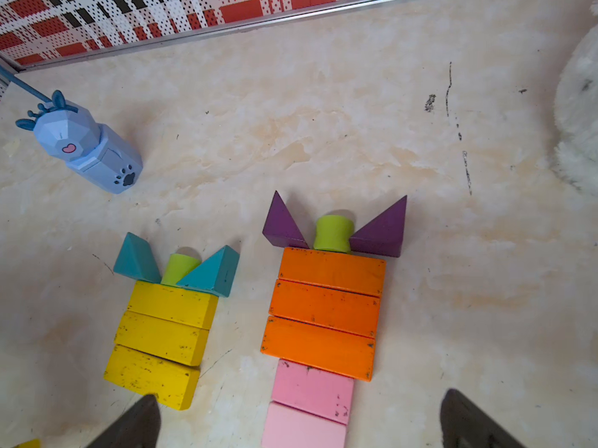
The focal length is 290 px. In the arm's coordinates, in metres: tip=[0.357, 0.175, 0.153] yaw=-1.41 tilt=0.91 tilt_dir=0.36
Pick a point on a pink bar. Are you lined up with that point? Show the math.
Pink bar: at (313, 390)
Where the gripper would land if lowered straight down: (339, 402)
Error right in the picture ≈ -0.018 m
Error up in the picture ≈ 0.007 m
Picture right, in the arm's axes = (cos(yaw), sin(yaw)) = (cos(-1.41), sin(-1.41)) = (0.160, -0.987)
Picture up, in the arm's axes = (-sin(yaw), cos(yaw)) = (0.987, 0.160)
Move = error right × picture right + error up × picture up = -0.018 × (0.160, -0.987) + 0.007 × (0.987, 0.160) = (0.004, 0.019) m
New position = tip + move = (0.357, 0.175) + (0.004, 0.019) = (0.361, 0.194) m
Distance to move = √(0.004² + 0.019²) = 0.019 m
Lined up (within 0.02 m)? 0.019 < 0.02, so yes
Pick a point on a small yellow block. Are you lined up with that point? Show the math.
Small yellow block: at (171, 303)
Where the gripper would land if lowered straight down: (339, 402)
Error right in the picture ≈ -0.153 m
Error up in the picture ≈ 0.075 m
Picture right, in the arm's axes = (cos(yaw), sin(yaw)) = (cos(-1.41), sin(-1.41)) = (0.160, -0.987)
Picture up, in the arm's axes = (-sin(yaw), cos(yaw)) = (0.987, 0.160)
Move = error right × picture right + error up × picture up = -0.153 × (0.160, -0.987) + 0.075 × (0.987, 0.160) = (0.050, 0.163) m
New position = tip + move = (0.357, 0.175) + (0.050, 0.163) = (0.407, 0.338) m
Distance to move = √(0.050² + 0.163²) = 0.170 m
Lined up (within 0.02 m)? 0.170 ≥ 0.02, so no
